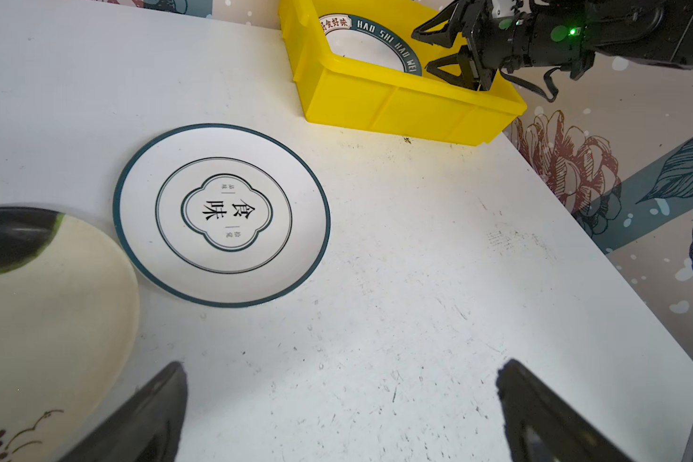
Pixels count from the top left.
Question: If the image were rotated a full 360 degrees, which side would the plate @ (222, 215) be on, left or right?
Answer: Left.

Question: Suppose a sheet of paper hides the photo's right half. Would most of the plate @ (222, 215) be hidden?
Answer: No.

